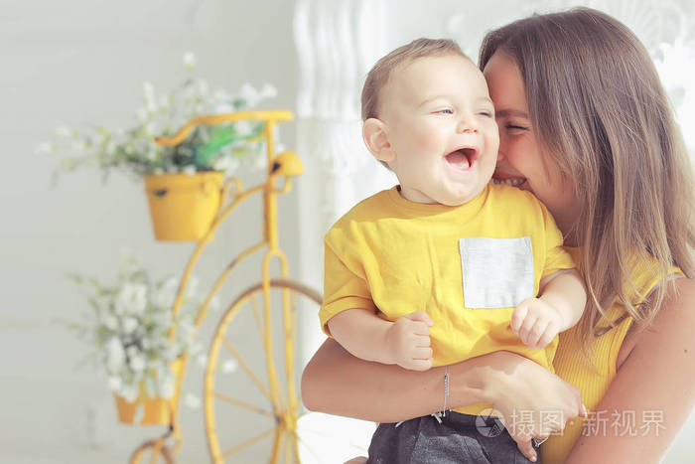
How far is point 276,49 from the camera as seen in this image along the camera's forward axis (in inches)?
106

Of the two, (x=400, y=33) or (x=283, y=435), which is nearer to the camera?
(x=400, y=33)

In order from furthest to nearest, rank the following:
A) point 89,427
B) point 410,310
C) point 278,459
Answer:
point 89,427
point 278,459
point 410,310

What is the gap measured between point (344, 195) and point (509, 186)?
1.27 m

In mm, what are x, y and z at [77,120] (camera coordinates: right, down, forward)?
(-1105, -456, 3154)

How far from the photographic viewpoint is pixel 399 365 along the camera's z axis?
1.04 meters

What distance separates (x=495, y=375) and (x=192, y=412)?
93.0 inches

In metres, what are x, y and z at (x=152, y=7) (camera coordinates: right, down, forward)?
(-0.76, -0.87, 3.00)

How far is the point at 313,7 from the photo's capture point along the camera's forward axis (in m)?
2.29

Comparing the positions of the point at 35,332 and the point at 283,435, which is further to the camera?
the point at 35,332

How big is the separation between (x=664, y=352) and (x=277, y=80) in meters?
1.94

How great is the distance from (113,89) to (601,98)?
239 cm

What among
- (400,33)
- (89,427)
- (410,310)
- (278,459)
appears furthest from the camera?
(89,427)

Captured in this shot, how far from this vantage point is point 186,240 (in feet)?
7.73

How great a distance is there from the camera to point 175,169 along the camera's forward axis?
2.29m

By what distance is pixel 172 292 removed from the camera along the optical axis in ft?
8.03

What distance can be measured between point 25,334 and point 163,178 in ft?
4.94

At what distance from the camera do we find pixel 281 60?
8.85 ft

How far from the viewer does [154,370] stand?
94.8 inches

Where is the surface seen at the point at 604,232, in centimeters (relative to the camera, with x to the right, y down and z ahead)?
(37, 0, 110)

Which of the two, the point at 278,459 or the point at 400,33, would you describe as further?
the point at 278,459

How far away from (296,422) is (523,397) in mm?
1549

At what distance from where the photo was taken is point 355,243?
106 centimetres
